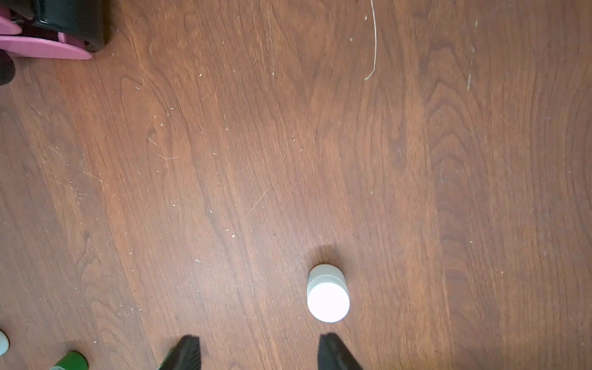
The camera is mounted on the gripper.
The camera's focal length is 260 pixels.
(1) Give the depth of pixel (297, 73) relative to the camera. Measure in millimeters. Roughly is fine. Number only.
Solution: 215
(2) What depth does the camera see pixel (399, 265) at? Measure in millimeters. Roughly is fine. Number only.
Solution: 234
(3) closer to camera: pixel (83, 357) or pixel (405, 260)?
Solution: pixel (405, 260)
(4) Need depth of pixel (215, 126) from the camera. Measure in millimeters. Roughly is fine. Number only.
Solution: 227
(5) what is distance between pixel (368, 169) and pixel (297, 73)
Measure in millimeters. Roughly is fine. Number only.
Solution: 91
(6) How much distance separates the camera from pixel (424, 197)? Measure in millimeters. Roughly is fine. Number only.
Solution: 223
